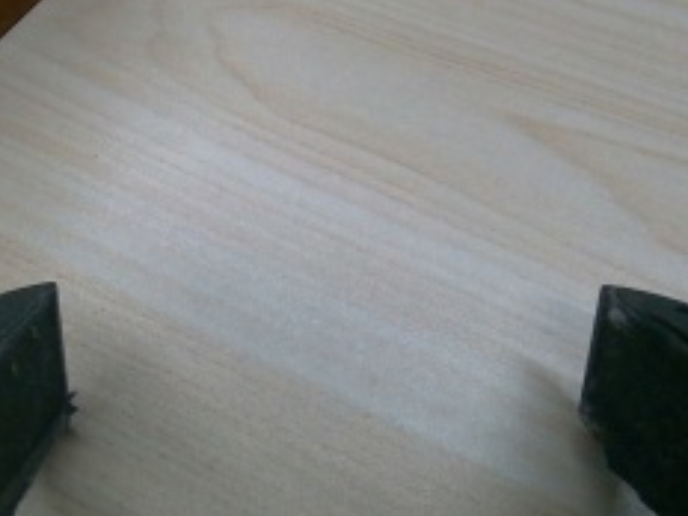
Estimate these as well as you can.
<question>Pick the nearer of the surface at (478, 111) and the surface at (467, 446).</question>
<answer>The surface at (467, 446).</answer>
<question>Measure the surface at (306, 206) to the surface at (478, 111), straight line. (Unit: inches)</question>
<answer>Around 1.7 inches.</answer>
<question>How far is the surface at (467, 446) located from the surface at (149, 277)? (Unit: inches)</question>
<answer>Around 2.3 inches, point to point.</answer>
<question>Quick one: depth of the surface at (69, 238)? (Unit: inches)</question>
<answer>4.4 inches.</answer>
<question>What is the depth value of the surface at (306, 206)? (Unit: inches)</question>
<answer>Looks like 4.8 inches.</answer>
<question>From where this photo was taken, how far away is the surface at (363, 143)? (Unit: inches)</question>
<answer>It's about 5.1 inches away.</answer>
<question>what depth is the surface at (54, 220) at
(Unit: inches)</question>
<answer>4.5 inches, roughly.</answer>
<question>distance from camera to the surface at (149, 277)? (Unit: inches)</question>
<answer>Depth: 4.3 inches.</answer>
